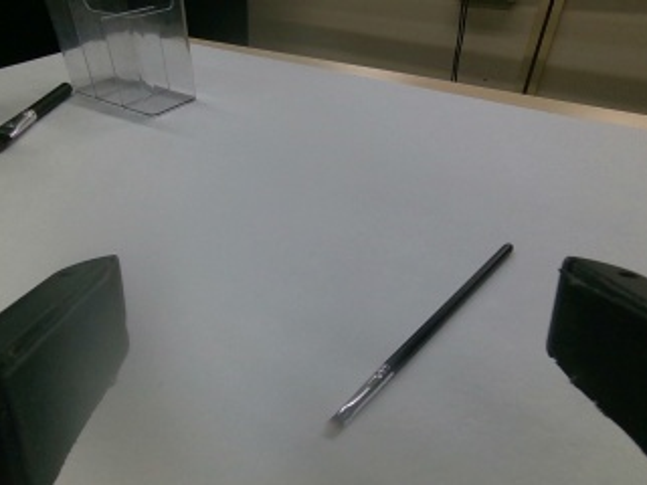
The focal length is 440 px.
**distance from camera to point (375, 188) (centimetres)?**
30.2 cm

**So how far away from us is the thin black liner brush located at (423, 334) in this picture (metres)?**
0.199 m

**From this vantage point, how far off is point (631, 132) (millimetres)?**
379 mm

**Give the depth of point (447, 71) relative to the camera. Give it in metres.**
1.456 m

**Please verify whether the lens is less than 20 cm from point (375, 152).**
No

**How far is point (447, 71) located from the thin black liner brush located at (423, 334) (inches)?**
56.6 in

